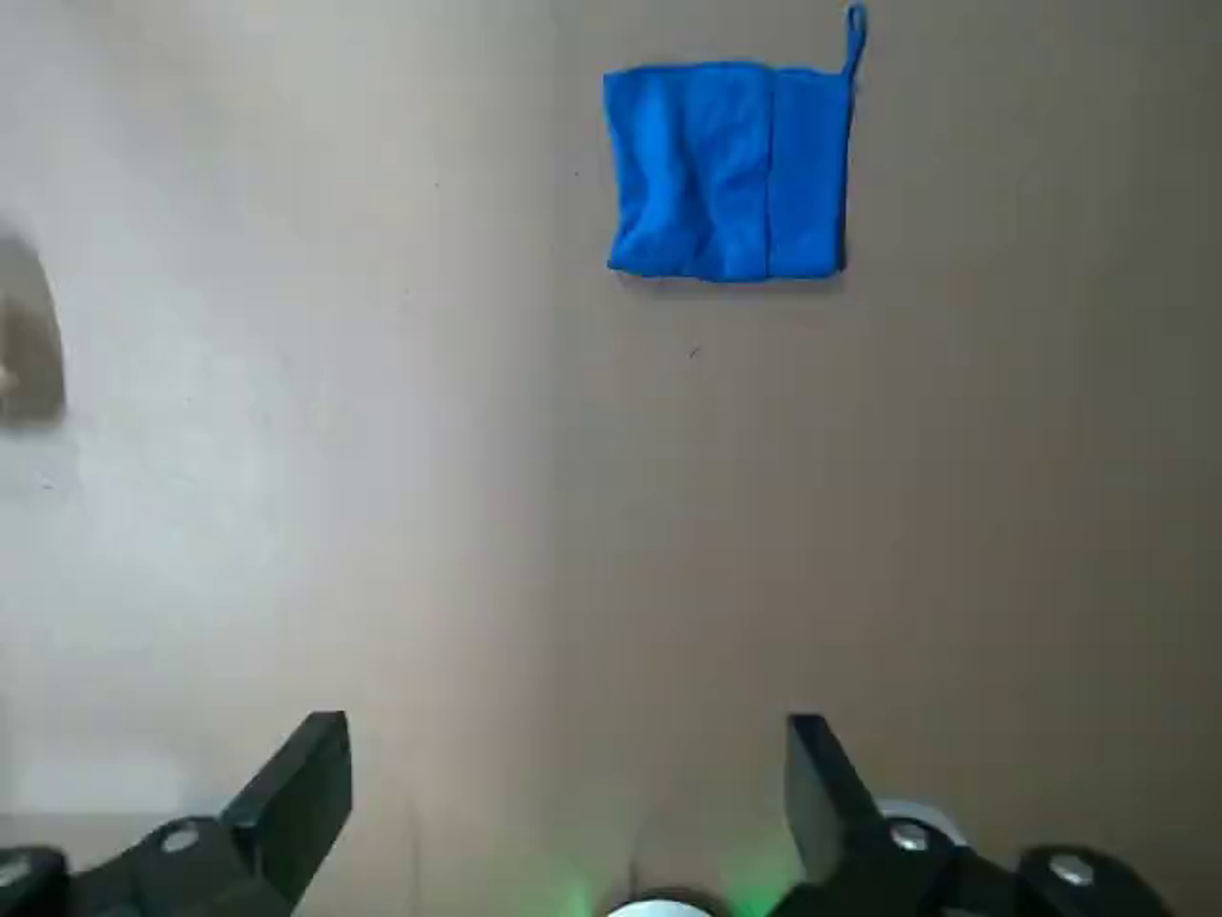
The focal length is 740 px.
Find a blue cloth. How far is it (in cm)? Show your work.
Location: (732, 151)
Endpoints: (613, 147), (845, 142)
Size in pixels = sqrt((845 - 613)^2 + (147 - 142)^2) = 232 px
True size: about 16.7 cm
Distance from the camera = focal length * true size / size in pixels = 740 * 16.7 / 232 = 53.3 cm
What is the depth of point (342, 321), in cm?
57.1
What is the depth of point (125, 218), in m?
0.556
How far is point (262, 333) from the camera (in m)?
0.574
